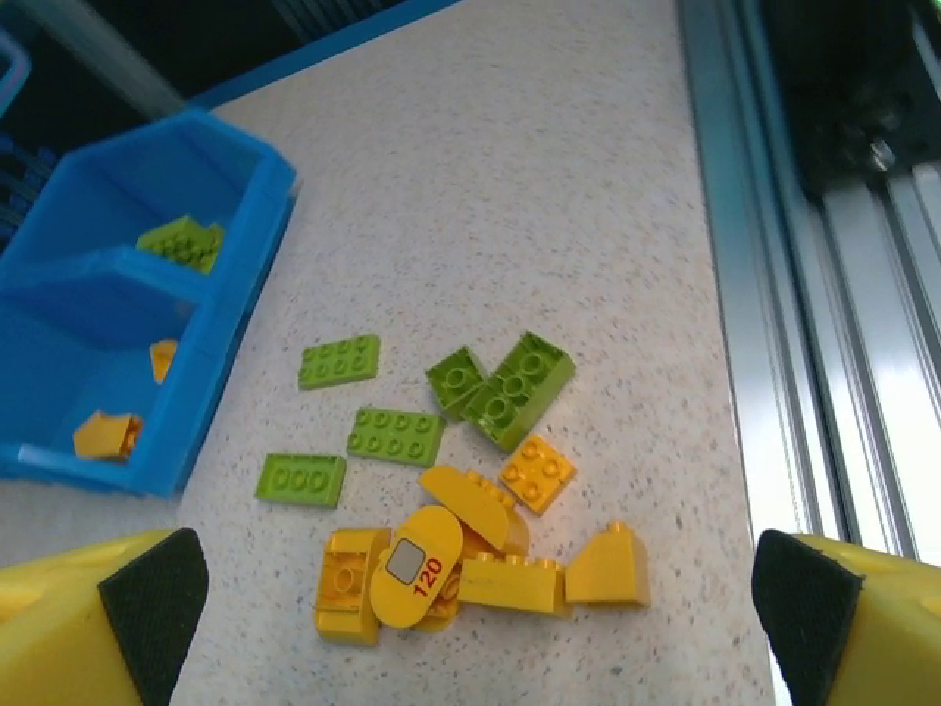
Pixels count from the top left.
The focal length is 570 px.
Depth from the camera, the blue tray near (86, 300) as reference: is the lime-green lego near (531, 375) farther or closer?
Options: closer | farther
=> closer
Which way, left or right, should the lime-green lego near (531, 375) be dragged across the image to reach the long green brick near (296, 478)?
Options: right | left
=> left
For the orange lego near (537, 471), the stationary target, which direction must the blue tray near (86, 300) be moved horizontally in the image?
Options: right | left
=> right
quick depth q: does the orange lego near (537, 471) need to go farther from the cam or closer to the cam to get to the blue tray near (86, 300)?
Options: closer | farther
=> farther
Given a maximum jaw aperture of 1 inch, is the lime-green lego near (531, 375) narrow enough to be grasped between the jaws?
Options: No | Yes
=> No
